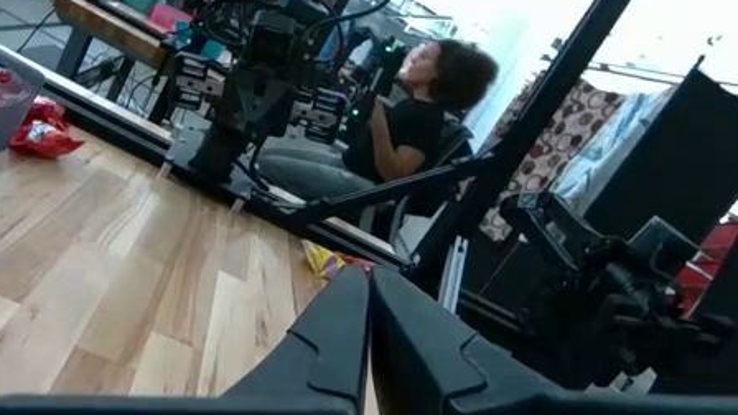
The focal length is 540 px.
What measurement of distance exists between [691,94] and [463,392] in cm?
246.6

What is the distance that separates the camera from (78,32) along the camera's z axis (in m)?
1.66

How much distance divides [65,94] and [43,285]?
0.43 meters

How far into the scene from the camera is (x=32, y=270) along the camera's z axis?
14.90 inches

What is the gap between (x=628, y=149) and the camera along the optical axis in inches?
89.47

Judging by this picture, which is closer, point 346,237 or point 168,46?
point 346,237

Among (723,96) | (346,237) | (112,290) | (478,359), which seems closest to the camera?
(478,359)

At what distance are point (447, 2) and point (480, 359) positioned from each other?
5.42 metres

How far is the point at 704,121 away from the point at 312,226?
1.99 m

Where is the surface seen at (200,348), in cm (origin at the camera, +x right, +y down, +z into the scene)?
(-13.5, 11.2, 41.5)

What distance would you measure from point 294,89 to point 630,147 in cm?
205.2

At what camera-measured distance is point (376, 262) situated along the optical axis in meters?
0.81

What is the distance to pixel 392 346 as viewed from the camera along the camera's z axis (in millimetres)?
83

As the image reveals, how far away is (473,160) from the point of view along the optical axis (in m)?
0.78

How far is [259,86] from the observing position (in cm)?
54.7

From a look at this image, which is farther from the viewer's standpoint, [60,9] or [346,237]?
[60,9]

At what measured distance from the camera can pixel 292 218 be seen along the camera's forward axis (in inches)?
29.98

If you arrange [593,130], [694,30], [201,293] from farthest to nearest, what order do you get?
[694,30]
[593,130]
[201,293]

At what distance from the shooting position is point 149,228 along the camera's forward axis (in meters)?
0.54

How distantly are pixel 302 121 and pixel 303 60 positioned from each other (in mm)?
66

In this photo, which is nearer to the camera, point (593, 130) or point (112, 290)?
point (112, 290)

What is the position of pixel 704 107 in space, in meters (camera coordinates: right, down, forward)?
(1.288, -0.386, 2.160)

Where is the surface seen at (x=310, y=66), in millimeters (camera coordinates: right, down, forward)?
(-65, -154, 580)
